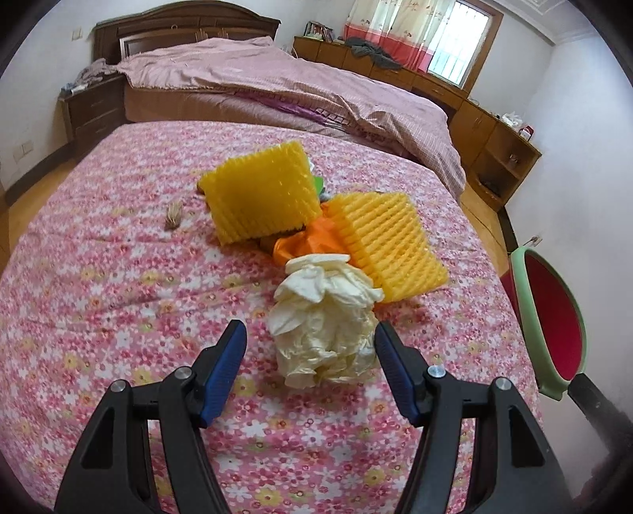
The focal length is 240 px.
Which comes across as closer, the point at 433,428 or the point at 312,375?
the point at 433,428

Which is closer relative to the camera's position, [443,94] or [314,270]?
[314,270]

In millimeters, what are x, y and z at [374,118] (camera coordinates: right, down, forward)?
(183, -434, 630)

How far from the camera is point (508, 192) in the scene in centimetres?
174.5

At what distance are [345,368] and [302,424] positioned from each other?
4.2 cm

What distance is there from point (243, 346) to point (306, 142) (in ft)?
0.952

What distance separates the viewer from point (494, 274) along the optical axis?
0.237 meters

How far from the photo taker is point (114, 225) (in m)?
0.156

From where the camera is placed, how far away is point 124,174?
198 millimetres

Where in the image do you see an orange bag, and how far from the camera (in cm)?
(305, 243), 13.9 cm

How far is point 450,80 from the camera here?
7.129 feet

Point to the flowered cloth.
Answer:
(99, 277)

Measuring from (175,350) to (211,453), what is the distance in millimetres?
63

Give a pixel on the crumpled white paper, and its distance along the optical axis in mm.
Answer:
(325, 328), 106 mm

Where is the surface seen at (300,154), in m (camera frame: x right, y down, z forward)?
(-0.008, -0.064, 0.136)

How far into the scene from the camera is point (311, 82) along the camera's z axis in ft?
3.002

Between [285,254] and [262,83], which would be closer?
[285,254]

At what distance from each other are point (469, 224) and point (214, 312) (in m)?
0.335

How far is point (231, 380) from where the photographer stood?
8.8 cm

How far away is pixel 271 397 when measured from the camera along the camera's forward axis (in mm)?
117
